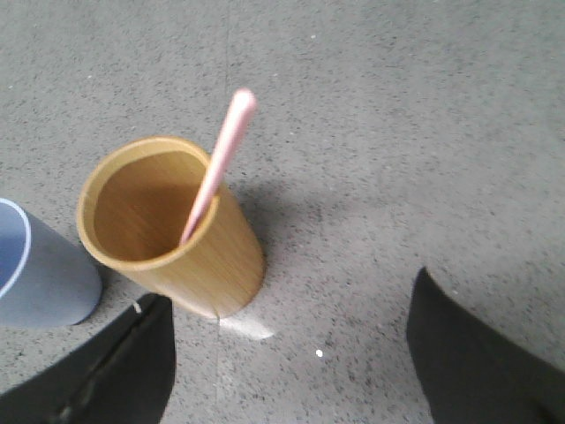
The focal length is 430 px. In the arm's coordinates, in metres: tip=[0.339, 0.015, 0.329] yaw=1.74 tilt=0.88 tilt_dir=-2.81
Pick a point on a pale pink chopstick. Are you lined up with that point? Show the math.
Pale pink chopstick: at (244, 102)
Where the gripper would land if it went straight down: (352, 395)
Gap right in the picture: about -0.016 m
Gap up in the picture: about 0.083 m
Picture right, in the arm's axes = (cos(yaw), sin(yaw)) = (cos(1.74), sin(1.74)) = (-0.168, 0.986)
Picture up, in the arm's axes = (-sin(yaw), cos(yaw)) = (-0.986, -0.168)
Move = gap right * picture right + gap up * picture up = -0.016 * (-0.168, 0.986) + 0.083 * (-0.986, -0.168) = (-0.079, -0.030) m
Target = tip + move = (0.339, 0.015) + (-0.079, -0.030) = (0.260, -0.015) m
Distance to move = sqrt((-0.079)^2 + (-0.030)^2) = 0.085 m
Lined up (within 0.02 m)? 0.085 >= 0.02, so no
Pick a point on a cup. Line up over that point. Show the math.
Cup: at (138, 194)
Where the gripper would land if it went straight down: (352, 395)
Gap right in the picture: about -0.119 m
Gap up in the picture: about 0.115 m
Picture right, in the arm's axes = (cos(yaw), sin(yaw)) = (cos(1.74), sin(1.74)) = (-0.168, 0.986)
Picture up, in the arm's axes = (-sin(yaw), cos(yaw)) = (-0.986, -0.168)
Move = gap right * picture right + gap up * picture up = -0.119 * (-0.168, 0.986) + 0.115 * (-0.986, -0.168) = (-0.093, -0.137) m
Target = tip + move = (0.339, 0.015) + (-0.093, -0.137) = (0.246, -0.122) m
Distance to move = sqrt((-0.093)^2 + (-0.137)^2) = 0.166 m
Lined up before moving (within 0.02 m)? 0.166 >= 0.02, so no
